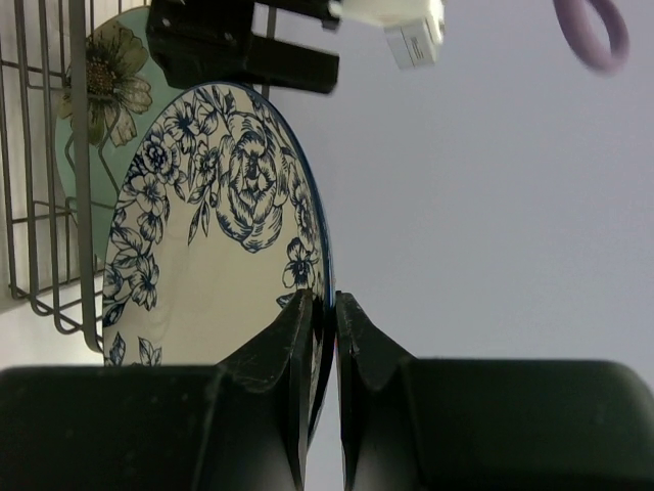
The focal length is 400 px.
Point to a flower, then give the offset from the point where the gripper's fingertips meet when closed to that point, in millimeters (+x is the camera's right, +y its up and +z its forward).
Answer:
(102,61), offset (-162, 154, 143)

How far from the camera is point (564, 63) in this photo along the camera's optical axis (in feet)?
1.18

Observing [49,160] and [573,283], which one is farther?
[573,283]

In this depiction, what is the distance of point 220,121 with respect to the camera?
0.616ft

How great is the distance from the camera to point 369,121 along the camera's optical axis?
421 mm

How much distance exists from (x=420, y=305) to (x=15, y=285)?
361mm

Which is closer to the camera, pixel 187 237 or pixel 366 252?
pixel 187 237

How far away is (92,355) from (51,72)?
0.948ft

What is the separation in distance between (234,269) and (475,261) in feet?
0.94

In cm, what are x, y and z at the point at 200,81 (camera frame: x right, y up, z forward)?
(-7.8, 10.4, 25.5)

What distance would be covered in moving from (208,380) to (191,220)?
0.19 metres

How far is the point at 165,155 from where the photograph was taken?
22.3 centimetres

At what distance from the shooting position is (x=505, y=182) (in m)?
0.39

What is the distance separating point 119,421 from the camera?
31 mm

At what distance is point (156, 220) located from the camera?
23.5 cm

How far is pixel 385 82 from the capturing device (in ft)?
1.35

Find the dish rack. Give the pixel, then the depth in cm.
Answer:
(41, 153), 31.7 cm

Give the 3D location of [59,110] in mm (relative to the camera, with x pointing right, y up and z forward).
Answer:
(-211, 106, 318)
